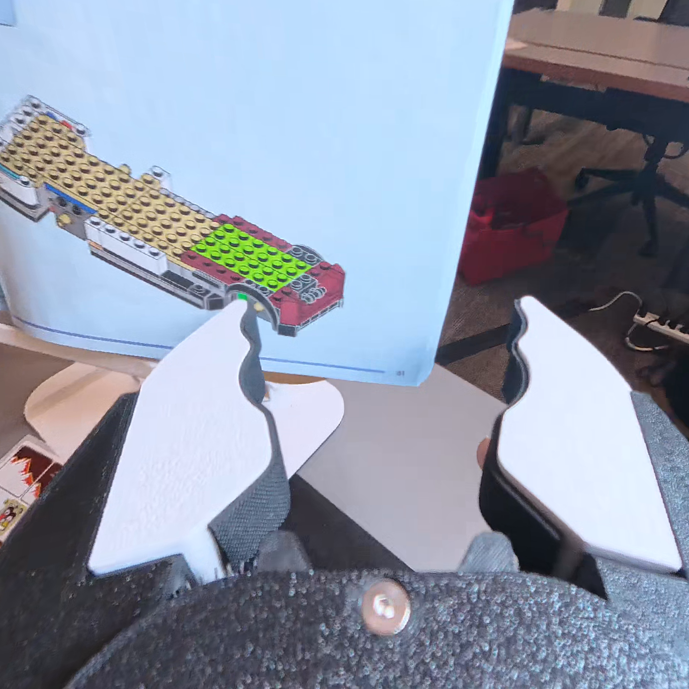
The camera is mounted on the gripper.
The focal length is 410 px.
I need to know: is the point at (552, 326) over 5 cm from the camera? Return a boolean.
True
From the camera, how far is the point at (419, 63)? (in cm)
Approx. 10.4 cm.
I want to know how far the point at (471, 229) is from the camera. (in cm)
Approx. 140.5 cm.
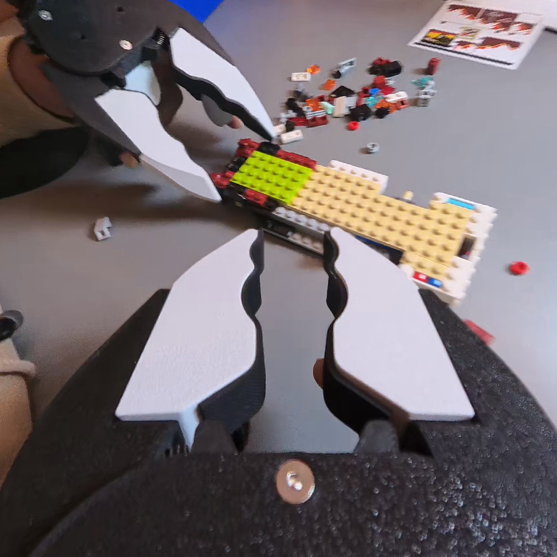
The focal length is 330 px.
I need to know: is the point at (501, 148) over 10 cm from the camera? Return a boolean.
True
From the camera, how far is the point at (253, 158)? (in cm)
Approx. 23.2 cm.
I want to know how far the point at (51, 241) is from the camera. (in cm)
Approx. 26.7 cm.
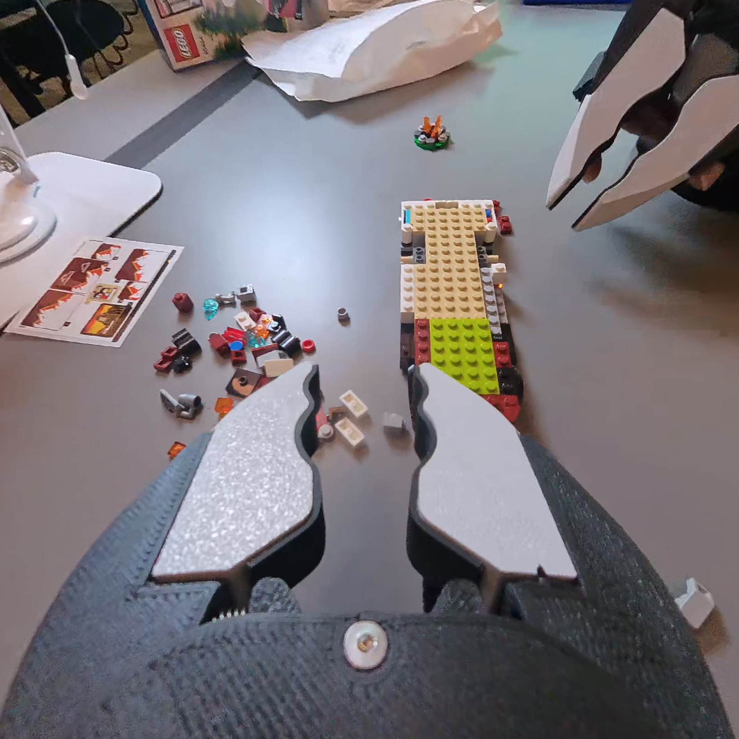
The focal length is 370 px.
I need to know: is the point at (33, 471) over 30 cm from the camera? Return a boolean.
False
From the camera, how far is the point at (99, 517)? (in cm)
Approx. 17.6 cm.
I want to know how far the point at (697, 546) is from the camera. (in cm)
Approx. 15.6 cm.
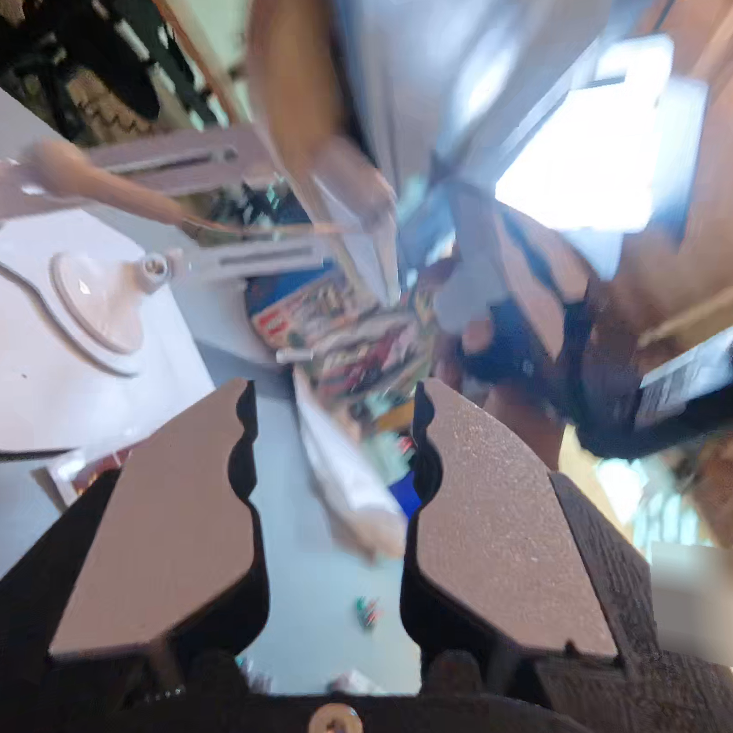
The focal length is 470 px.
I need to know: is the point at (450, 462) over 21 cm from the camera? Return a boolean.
False
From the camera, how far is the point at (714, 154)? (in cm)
Approx. 344.2 cm.
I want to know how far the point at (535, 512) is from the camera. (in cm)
Approx. 8.3 cm.
